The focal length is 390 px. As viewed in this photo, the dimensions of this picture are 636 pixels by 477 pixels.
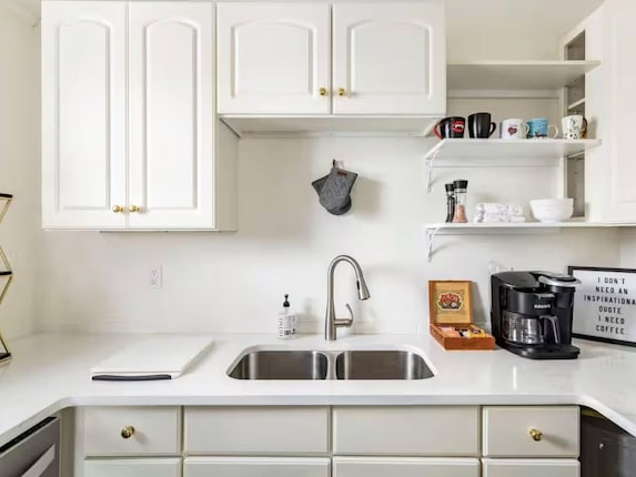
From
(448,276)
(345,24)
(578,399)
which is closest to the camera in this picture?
(578,399)

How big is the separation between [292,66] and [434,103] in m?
0.57

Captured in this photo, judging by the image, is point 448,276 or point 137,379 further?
point 448,276

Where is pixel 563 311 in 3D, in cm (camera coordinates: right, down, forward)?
(96, 28, 151)

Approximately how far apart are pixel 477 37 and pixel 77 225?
1.98 meters

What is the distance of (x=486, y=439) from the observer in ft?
3.89

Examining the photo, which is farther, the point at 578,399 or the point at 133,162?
the point at 133,162

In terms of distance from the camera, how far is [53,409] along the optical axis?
114 cm

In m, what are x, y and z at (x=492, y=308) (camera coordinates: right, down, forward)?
(0.81, 0.33, 1.81)

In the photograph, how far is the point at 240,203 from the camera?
1.91 metres

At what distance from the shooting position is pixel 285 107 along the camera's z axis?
155 cm

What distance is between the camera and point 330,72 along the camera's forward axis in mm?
1542

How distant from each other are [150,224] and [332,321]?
86 centimetres

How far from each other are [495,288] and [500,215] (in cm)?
33

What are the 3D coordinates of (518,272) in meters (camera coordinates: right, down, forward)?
(0.86, 0.15, 1.67)

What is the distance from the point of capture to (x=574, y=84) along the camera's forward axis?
1.79 metres

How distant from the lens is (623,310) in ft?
5.41

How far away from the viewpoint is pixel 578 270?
5.93 feet

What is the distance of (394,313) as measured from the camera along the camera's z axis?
1.88 m

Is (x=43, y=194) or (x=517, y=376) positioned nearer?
(x=517, y=376)

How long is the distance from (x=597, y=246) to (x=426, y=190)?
853 mm

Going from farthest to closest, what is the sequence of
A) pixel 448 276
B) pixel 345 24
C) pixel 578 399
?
pixel 448 276
pixel 345 24
pixel 578 399

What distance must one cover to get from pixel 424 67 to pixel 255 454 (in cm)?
150
